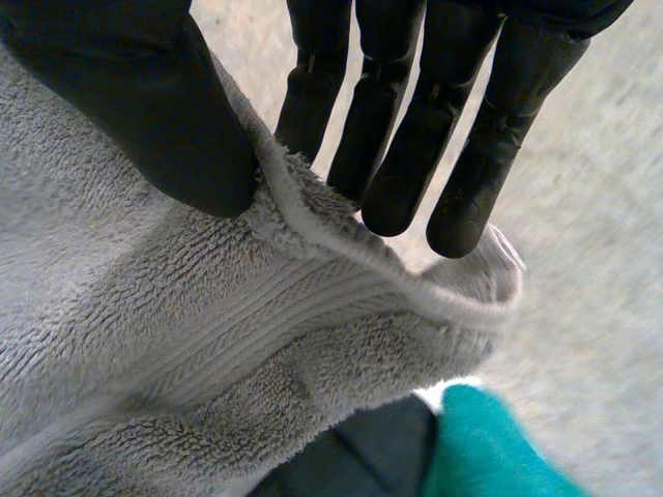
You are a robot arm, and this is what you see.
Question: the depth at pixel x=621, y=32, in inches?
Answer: approx. 18.0 inches

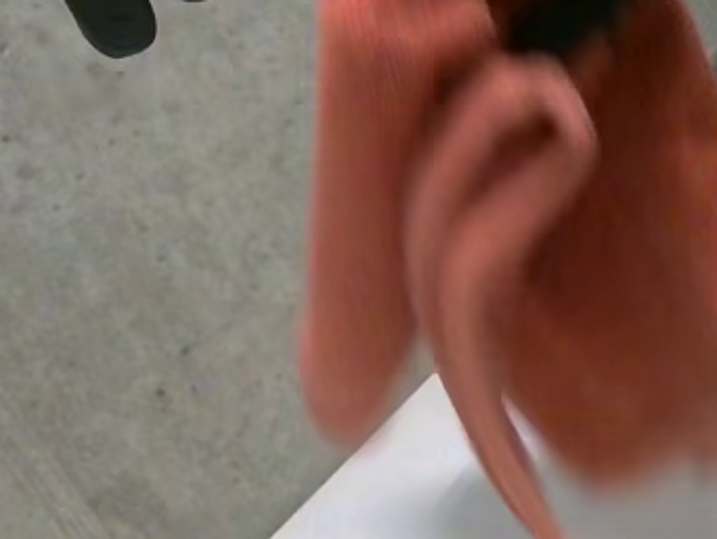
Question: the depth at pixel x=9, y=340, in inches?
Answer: approx. 24.6 inches

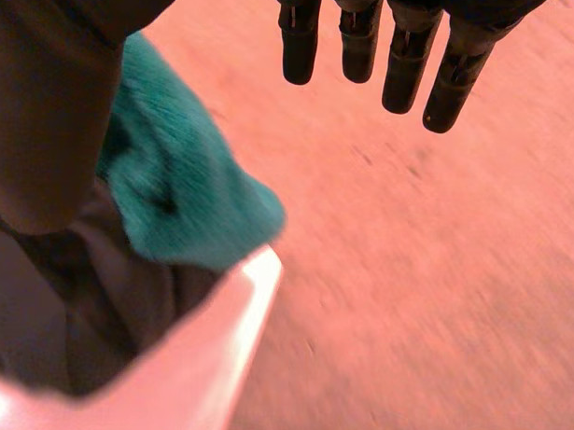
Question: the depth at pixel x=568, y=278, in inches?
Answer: approx. 22.5 inches

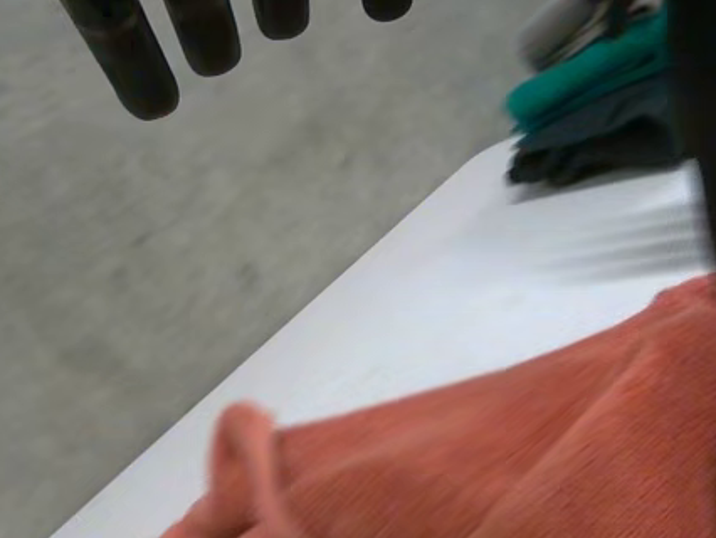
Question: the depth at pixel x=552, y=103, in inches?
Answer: approx. 24.4 inches

